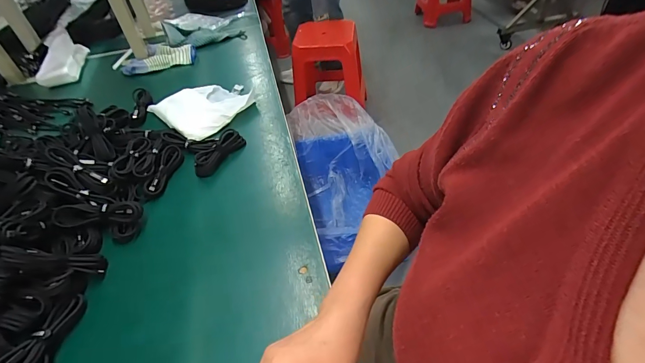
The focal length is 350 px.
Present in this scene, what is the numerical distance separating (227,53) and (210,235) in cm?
69.2

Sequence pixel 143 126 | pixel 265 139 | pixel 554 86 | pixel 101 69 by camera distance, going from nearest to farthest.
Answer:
pixel 554 86 → pixel 265 139 → pixel 143 126 → pixel 101 69

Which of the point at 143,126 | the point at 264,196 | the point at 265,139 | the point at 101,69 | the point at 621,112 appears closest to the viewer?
the point at 621,112

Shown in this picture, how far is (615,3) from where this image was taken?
51.30 inches

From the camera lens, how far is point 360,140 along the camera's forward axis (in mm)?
1558

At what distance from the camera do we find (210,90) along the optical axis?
0.808 m

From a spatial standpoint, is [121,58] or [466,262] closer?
[466,262]

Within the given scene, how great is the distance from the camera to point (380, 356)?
44.8cm

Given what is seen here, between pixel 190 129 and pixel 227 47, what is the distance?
1.507 ft

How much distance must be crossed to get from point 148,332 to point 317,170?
4.135 ft

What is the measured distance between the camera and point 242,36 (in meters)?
1.058

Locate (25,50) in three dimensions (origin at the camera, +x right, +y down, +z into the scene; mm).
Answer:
(-859, -380, 1001)

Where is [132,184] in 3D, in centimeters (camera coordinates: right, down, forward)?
(-31.9, 0.5, 58.0)

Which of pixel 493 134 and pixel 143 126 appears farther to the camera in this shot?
pixel 143 126

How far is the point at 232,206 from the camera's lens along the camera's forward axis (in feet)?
1.760

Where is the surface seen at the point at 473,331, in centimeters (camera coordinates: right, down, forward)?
(9.2, 9.1, 21.1)

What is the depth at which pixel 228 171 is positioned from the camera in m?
0.607

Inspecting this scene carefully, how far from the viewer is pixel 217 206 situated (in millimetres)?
535

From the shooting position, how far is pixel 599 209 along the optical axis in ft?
0.552

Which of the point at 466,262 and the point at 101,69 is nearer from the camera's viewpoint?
the point at 466,262

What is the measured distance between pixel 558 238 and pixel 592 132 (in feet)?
0.200

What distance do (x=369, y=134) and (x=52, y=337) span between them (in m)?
1.307

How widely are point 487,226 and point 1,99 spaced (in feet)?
3.444
